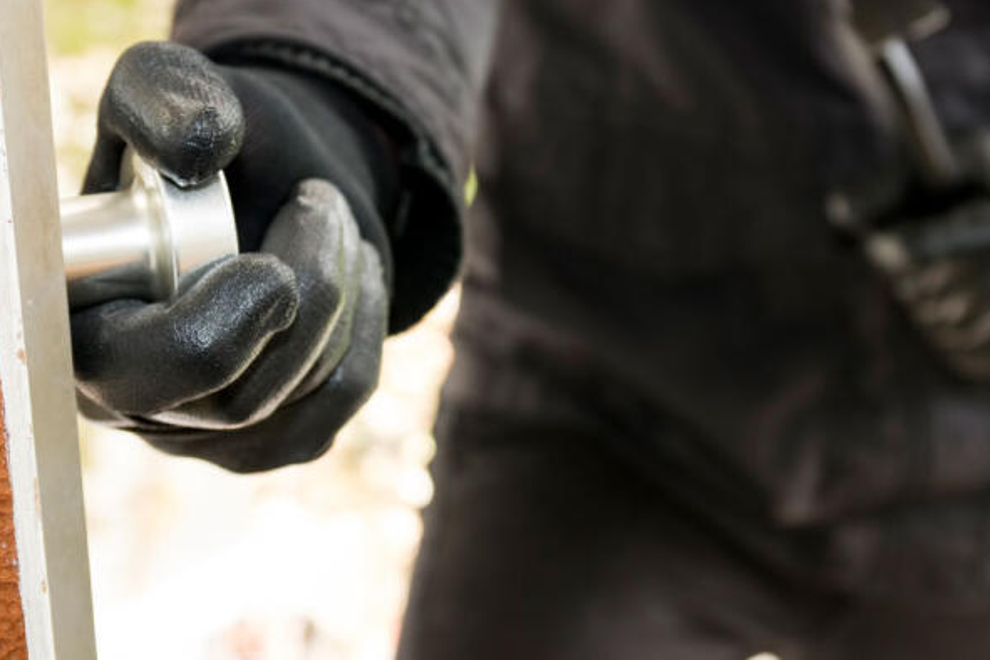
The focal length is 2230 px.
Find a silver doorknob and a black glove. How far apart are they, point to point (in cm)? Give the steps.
Silver doorknob: at (143, 235), depth: about 66.0 cm
Black glove: at (262, 299), depth: about 65.8 cm
Difference across the image: about 4.0 cm
Depth difference = 66.0 - 65.8 = 0.2 cm
Distance = sqrt(difference across the image^2 + depth difference^2) = sqrt(4.0^2 + 0.2^2) = 4.0 cm
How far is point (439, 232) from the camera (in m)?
0.82
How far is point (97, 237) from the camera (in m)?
0.65
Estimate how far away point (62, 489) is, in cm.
62.4
